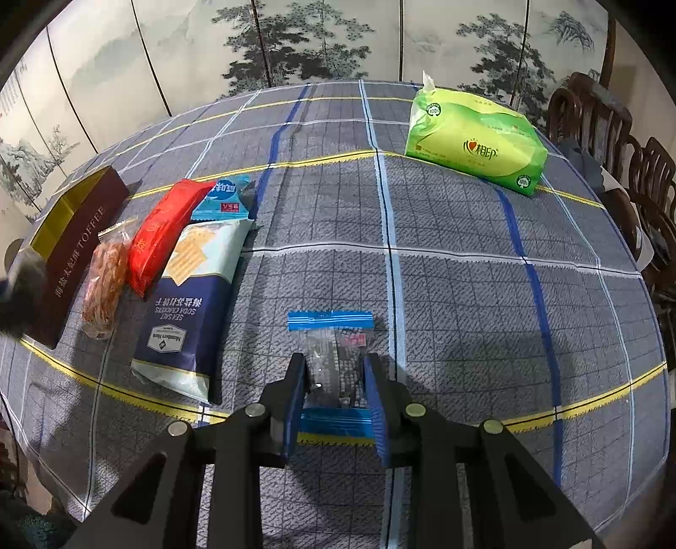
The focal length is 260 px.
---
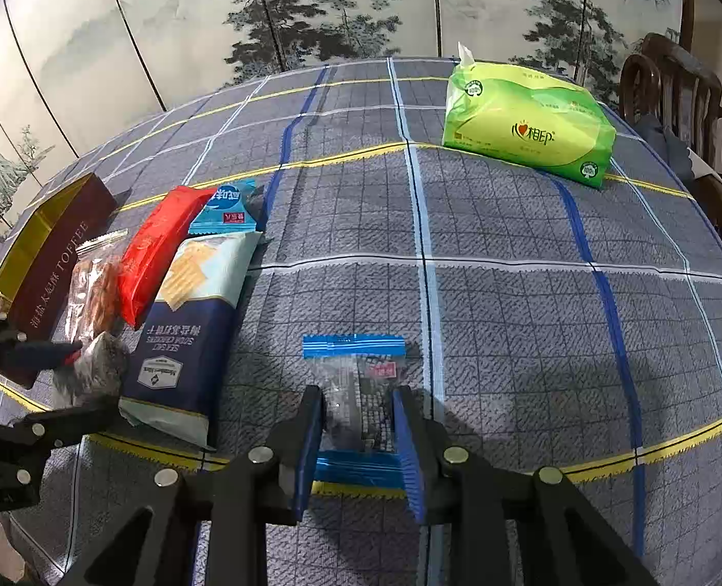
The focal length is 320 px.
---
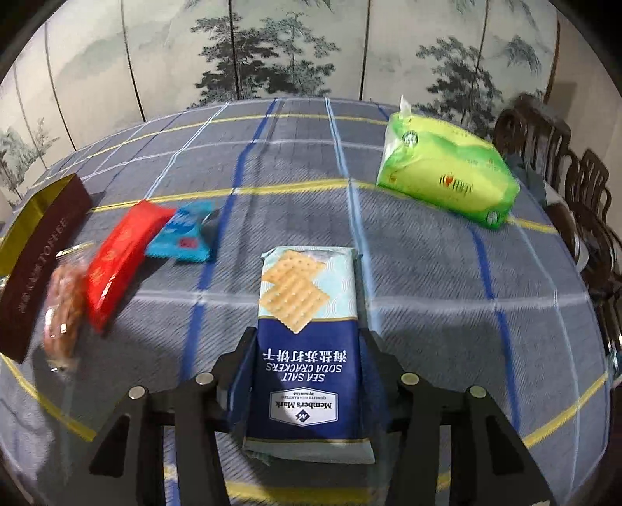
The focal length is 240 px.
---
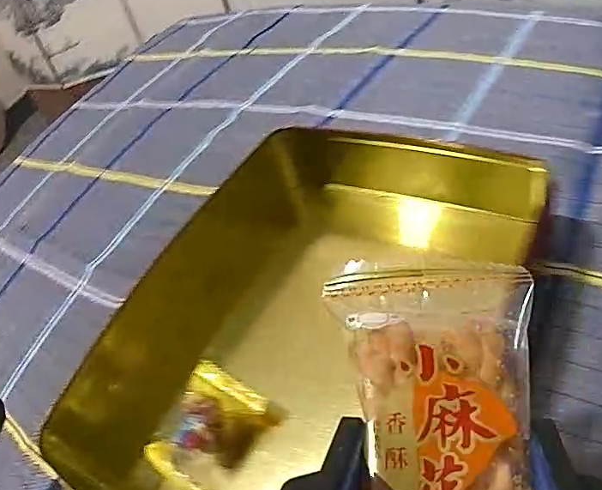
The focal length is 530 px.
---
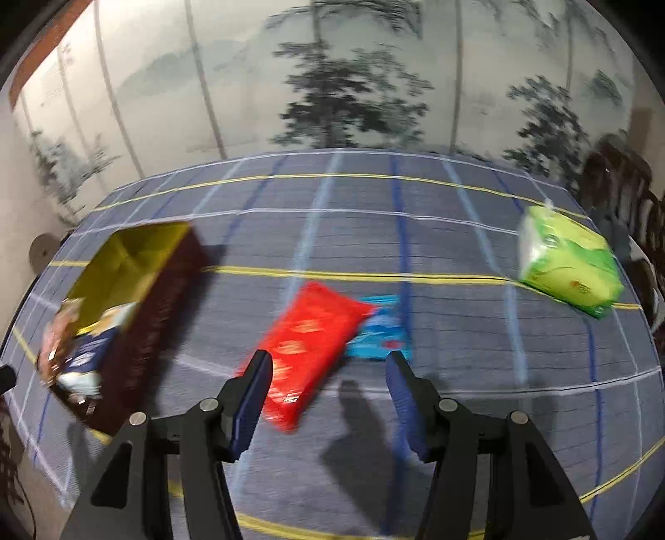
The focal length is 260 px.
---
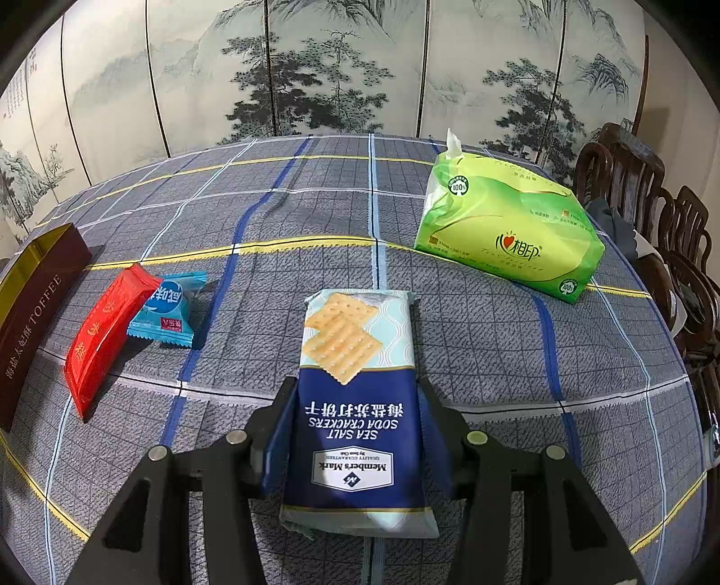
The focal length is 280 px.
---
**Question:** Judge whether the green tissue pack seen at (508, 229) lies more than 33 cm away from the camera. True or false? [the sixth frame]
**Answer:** False.

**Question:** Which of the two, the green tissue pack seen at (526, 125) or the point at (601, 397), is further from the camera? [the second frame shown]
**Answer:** The green tissue pack seen at (526, 125).

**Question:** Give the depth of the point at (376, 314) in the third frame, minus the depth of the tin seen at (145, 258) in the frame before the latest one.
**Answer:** -16.4 cm.

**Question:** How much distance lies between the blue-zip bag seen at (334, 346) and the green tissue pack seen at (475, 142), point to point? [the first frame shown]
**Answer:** 20.2 cm.

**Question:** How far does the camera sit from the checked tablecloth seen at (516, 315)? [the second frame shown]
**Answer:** 14.0 cm.

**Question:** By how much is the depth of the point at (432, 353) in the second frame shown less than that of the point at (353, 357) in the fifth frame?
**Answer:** 5.0 cm.

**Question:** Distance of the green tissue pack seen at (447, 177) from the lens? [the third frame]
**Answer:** 16.4 cm.

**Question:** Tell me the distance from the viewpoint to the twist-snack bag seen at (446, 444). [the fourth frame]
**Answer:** 10.2 cm.

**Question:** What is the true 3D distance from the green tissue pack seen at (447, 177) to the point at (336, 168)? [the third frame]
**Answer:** 10.8 cm.

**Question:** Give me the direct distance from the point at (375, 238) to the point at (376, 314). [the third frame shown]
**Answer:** 6.0 cm.

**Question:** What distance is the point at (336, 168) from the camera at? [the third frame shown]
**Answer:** 22.2 cm.

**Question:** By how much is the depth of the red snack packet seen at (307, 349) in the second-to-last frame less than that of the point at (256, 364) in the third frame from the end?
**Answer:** 9.8 cm.

